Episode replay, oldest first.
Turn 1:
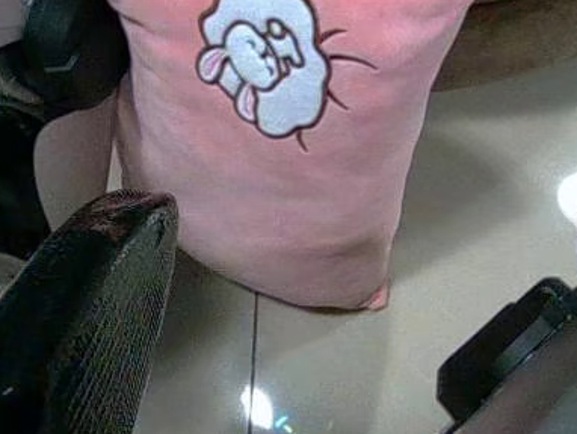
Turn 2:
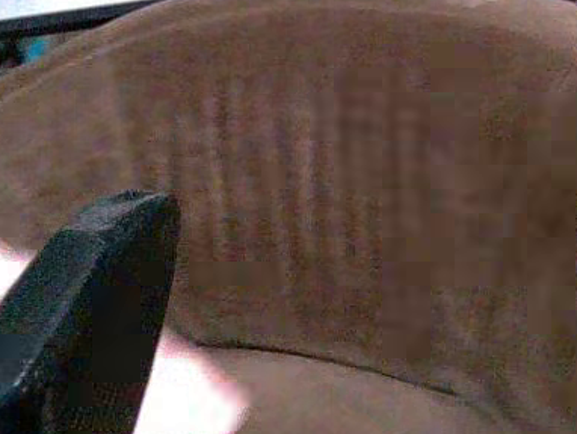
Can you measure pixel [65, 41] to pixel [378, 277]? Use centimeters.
42.7

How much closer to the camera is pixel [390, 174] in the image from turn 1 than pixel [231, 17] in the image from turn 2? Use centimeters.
26.4

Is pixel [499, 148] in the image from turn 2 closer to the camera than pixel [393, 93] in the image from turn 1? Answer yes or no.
no

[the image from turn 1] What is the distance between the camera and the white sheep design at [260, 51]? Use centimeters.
28.8

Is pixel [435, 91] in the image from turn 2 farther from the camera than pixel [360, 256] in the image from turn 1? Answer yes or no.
yes

